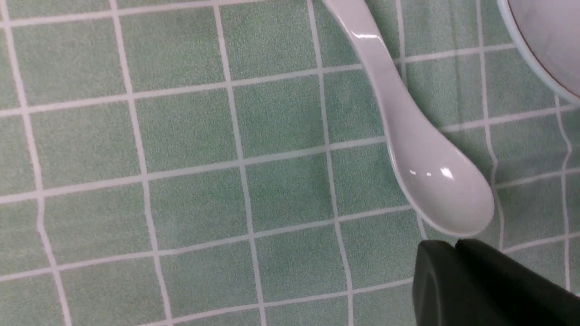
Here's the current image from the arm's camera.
Input: Can you estimate how far the surface at 222,149 is from the surface at 295,256? Measure in millimeters. Tell me briefly.
Output: ~70 mm
Input: Who's farther from the camera here, the surface at 55,215 or the surface at 381,255? Tell me briefly.
Output: The surface at 381,255, it's more distant.
Input: Please determine how far apart the surface at 370,168 and the surface at 97,294 are. Measure in millimeters. Tell me briefly.
Output: I get 156 mm.
Input: What's the depth to the surface at 331,193? Measure in millimeters. Tell me briefly.
Output: I'd estimate 224 mm.
